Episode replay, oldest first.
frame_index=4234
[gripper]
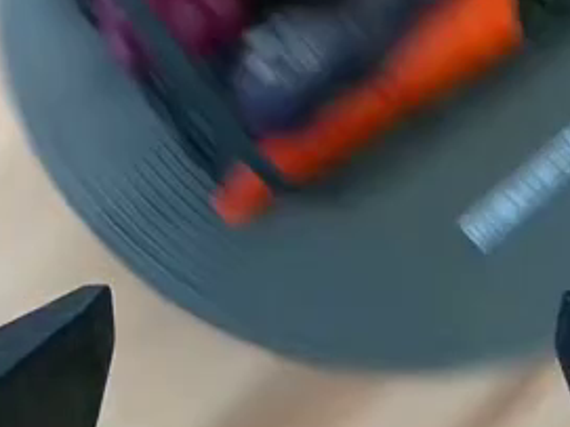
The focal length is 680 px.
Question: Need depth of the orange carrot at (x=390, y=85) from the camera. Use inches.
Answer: 10.0

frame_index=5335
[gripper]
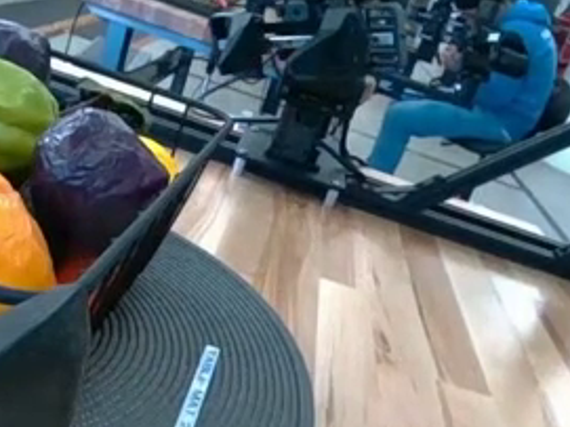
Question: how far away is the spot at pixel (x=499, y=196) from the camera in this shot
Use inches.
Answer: 142.4

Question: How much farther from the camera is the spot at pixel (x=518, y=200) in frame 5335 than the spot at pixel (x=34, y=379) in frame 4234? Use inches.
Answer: 140.9

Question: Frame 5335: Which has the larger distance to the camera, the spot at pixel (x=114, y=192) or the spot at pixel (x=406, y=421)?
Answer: spot at pixel (x=406, y=421)

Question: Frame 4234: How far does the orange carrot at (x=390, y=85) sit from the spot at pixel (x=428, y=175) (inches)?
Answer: 2.8

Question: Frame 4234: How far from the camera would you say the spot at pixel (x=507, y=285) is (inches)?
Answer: 12.1

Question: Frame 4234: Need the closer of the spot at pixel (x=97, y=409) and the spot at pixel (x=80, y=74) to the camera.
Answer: spot at pixel (x=97, y=409)

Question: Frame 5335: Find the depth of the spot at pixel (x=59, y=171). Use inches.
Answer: 12.0

